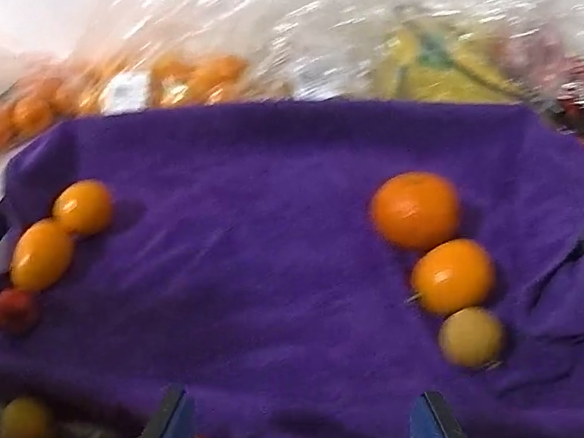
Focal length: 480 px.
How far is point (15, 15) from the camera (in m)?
0.398
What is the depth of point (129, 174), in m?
0.310
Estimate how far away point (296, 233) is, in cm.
25.3
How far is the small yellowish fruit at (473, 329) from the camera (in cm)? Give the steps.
Actual span ≈ 2.4 cm
Opposite edges: (461, 366), (481, 308)
Apparent span = sqrt((481 - 461)^2 + (366 - 308)^2) = 61 px
Depth = focal length * actual span / apparent span = 480 * 2.4 / 61 = 18.9 cm
